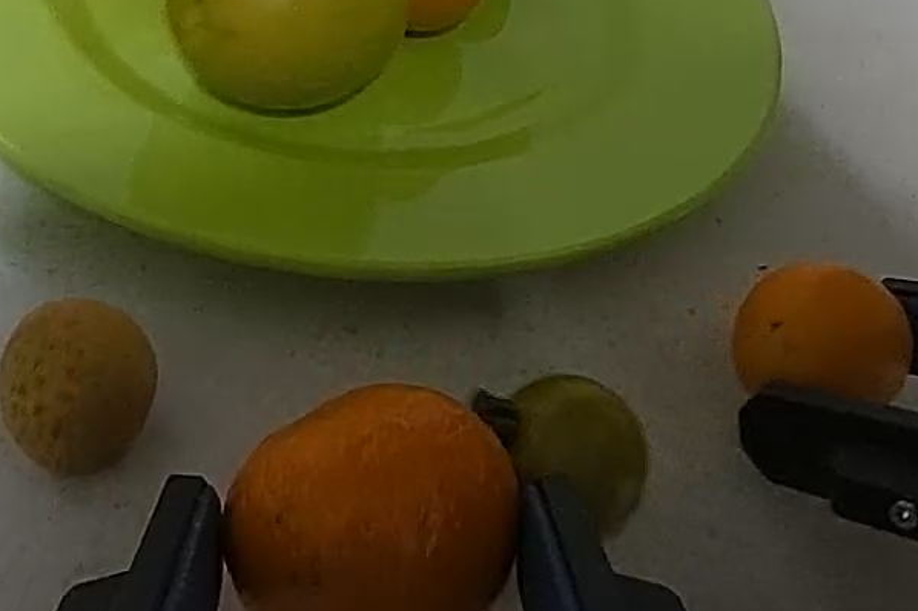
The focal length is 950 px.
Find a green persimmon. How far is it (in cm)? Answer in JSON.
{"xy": [582, 447], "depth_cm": 13.9}
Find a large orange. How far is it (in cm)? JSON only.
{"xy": [370, 525], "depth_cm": 10.7}
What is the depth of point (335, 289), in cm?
18.3
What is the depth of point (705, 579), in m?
0.154
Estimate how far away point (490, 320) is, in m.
0.183
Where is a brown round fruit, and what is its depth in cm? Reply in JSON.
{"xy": [79, 386], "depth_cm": 13.9}
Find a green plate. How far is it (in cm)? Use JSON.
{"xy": [11, 80], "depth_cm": 18.4}
